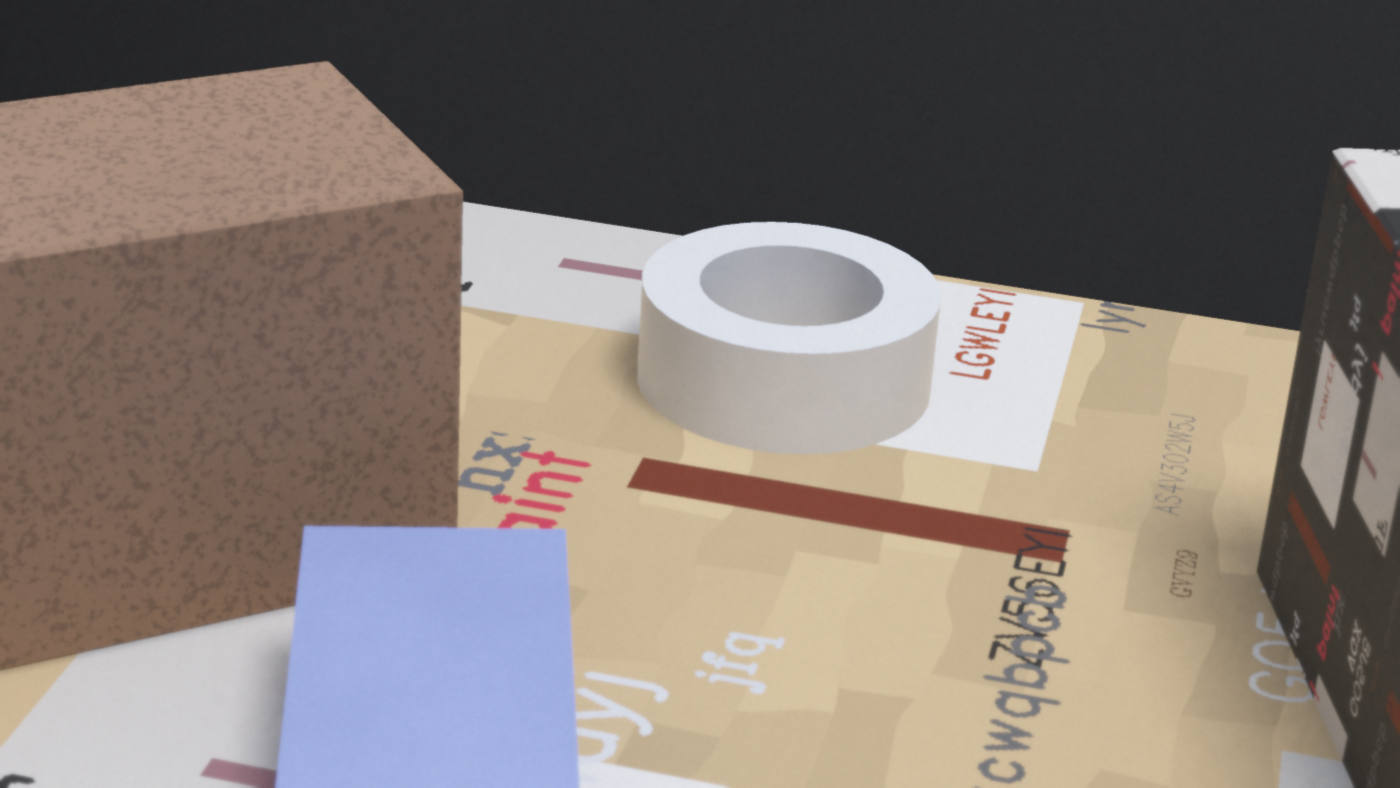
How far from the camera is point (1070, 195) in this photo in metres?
0.731

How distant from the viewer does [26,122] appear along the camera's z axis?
392 mm

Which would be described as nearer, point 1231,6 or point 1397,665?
point 1397,665

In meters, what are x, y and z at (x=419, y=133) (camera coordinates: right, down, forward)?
(-0.080, -0.075, 0.771)

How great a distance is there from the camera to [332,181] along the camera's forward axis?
37.9cm

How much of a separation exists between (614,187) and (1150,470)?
33.5cm

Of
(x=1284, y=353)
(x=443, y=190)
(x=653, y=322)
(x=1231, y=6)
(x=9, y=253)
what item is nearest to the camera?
(x=9, y=253)

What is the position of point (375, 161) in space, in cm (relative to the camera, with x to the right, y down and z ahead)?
(-4.7, -3.3, 38.6)

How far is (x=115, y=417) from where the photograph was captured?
0.371 metres

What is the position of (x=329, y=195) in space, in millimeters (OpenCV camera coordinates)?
(-52, -28, 375)

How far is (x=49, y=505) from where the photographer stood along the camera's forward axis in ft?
1.221

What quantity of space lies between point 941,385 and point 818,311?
0.086 ft

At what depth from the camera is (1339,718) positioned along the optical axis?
0.380 metres

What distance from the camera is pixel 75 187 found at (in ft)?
1.222

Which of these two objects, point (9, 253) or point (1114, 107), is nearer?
point (9, 253)

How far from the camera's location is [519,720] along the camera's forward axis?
337mm

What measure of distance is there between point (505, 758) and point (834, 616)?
0.089 meters

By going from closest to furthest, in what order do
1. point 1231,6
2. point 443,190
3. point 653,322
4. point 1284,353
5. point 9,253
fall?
1. point 9,253
2. point 443,190
3. point 653,322
4. point 1284,353
5. point 1231,6

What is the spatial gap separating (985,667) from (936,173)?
14.06 inches

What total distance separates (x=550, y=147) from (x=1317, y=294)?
0.395 metres

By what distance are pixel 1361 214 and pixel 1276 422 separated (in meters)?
0.099

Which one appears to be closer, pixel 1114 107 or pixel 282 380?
pixel 282 380

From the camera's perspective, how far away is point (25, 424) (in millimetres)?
365
